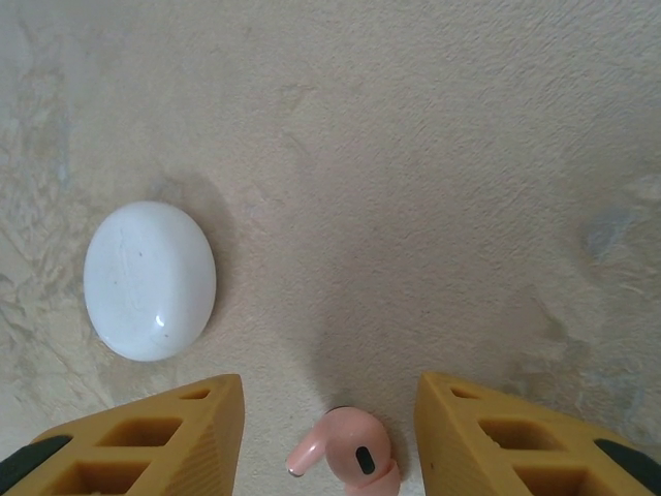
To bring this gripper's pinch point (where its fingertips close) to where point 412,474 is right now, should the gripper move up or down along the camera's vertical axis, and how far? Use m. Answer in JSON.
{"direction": "down", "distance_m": 0.018}

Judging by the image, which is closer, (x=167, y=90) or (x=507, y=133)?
(x=507, y=133)

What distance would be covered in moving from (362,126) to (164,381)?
107 mm

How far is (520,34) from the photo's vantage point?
0.083 m

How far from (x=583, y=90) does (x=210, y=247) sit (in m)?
0.105

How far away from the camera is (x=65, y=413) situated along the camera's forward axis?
17.1 cm

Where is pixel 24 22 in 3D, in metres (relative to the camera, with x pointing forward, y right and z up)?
(0.191, -0.147, 0.107)

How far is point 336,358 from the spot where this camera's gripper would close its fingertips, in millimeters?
13

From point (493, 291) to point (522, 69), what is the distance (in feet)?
0.153

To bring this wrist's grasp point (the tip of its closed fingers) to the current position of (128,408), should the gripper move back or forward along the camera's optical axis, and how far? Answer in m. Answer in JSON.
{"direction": "back", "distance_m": 0.020}

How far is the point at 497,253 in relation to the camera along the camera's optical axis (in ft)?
0.279

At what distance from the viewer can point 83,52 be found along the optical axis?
0.544 ft

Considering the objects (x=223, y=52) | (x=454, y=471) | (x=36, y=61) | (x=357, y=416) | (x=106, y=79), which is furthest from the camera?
(x=36, y=61)

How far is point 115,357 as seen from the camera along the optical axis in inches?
6.04

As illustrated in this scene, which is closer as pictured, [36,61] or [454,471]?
[454,471]

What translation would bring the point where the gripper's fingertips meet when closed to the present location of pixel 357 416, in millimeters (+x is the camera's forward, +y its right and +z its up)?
(1, 5, -4)

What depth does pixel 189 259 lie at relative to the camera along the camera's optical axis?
0.114 metres

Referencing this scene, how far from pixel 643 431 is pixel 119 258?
131 mm

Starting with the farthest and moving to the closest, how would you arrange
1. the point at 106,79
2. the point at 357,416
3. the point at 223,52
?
1. the point at 106,79
2. the point at 223,52
3. the point at 357,416

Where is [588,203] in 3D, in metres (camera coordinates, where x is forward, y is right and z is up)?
(0.077, 0.049, 0.008)

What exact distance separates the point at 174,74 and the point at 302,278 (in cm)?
8.6

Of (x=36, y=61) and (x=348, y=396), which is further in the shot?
(x=36, y=61)

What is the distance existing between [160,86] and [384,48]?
0.278ft

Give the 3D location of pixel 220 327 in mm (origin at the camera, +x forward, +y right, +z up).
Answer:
(125, -35, -25)

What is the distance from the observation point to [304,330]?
110mm

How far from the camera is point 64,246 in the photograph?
0.564 feet

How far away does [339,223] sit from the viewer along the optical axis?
0.104 meters
